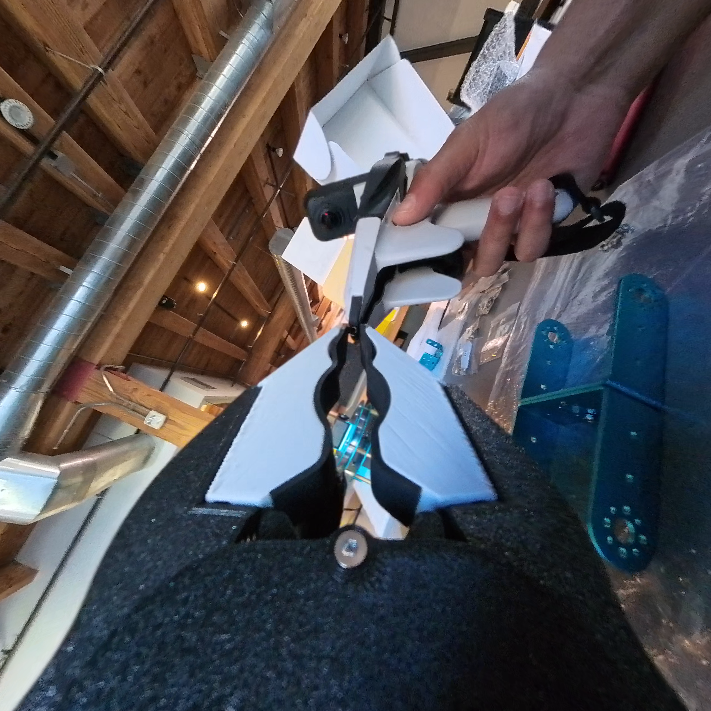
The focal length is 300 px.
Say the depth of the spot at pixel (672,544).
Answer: 10.1 centimeters
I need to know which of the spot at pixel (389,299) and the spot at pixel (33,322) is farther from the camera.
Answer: The spot at pixel (33,322)
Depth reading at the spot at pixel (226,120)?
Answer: 287.4 centimeters
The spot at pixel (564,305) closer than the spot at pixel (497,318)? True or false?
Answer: True
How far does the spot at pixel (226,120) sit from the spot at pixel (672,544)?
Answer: 386.3 centimeters
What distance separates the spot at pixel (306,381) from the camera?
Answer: 9.6 centimeters
